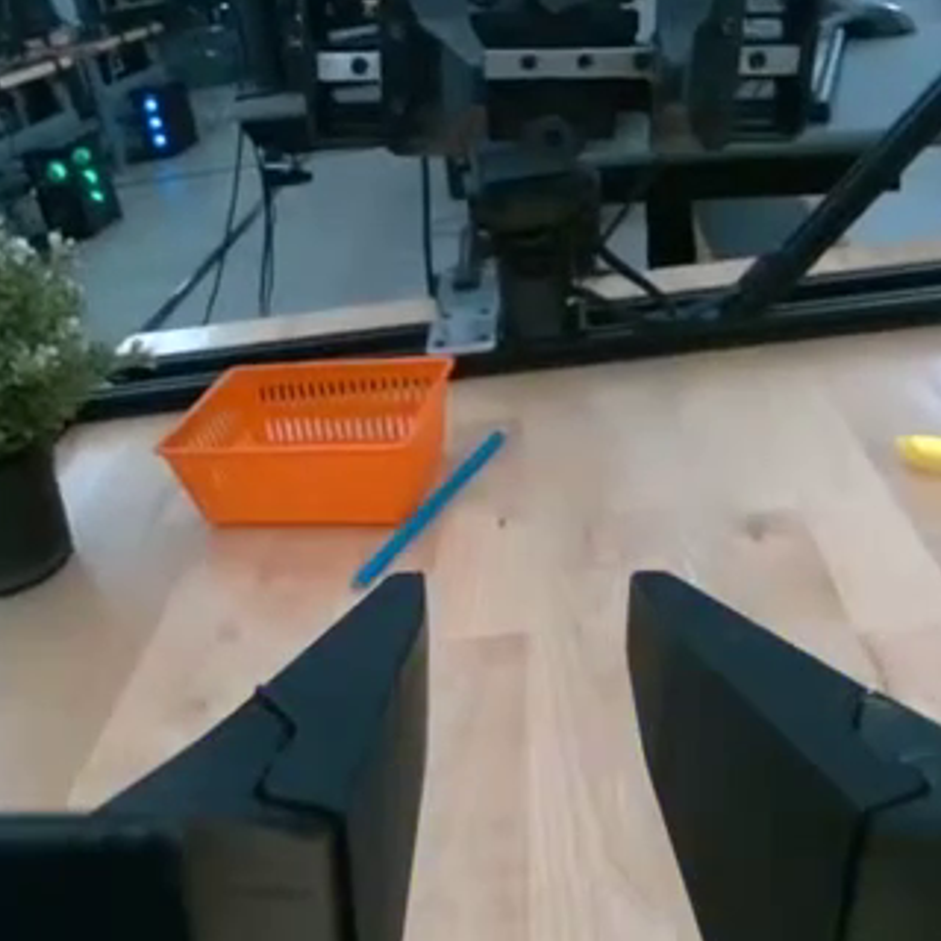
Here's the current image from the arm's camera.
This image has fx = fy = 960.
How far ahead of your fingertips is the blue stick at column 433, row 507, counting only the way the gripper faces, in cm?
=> 40.3
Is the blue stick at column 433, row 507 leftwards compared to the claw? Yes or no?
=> Yes
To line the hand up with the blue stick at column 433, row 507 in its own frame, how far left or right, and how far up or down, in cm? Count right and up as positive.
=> -2.0, -15.7
